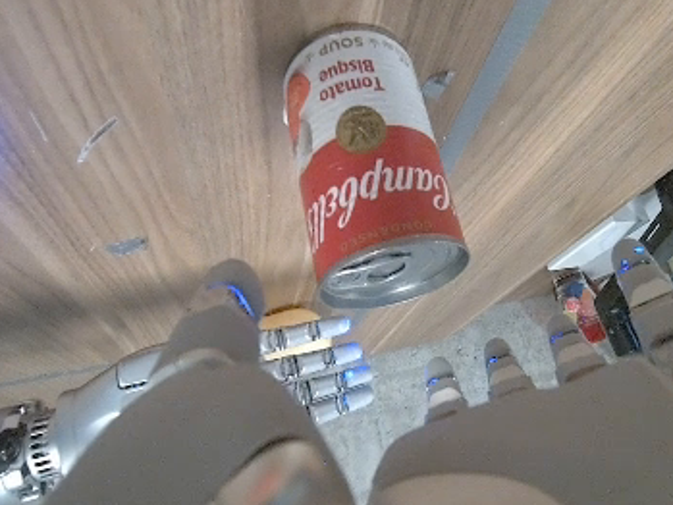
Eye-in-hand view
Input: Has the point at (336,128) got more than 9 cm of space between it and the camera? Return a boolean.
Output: True
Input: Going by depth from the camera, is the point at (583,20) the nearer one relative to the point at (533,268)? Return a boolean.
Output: True
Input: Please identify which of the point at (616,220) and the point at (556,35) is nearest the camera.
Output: The point at (556,35).
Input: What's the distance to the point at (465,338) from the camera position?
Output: 90.0 cm.
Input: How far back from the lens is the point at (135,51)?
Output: 19.9 cm.
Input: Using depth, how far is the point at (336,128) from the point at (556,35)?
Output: 13.3 cm.
